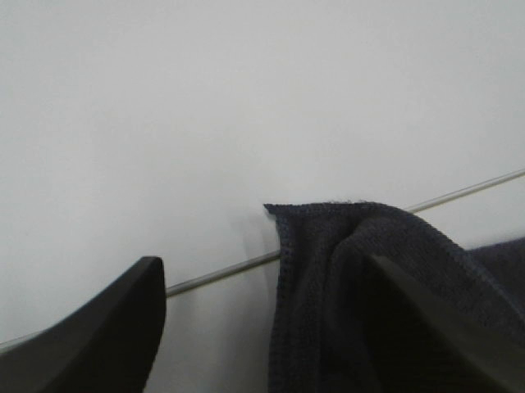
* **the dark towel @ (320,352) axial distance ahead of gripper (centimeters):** 1.8
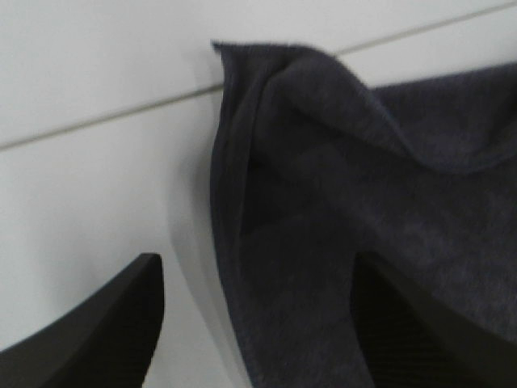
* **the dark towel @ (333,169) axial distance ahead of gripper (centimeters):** 9.7
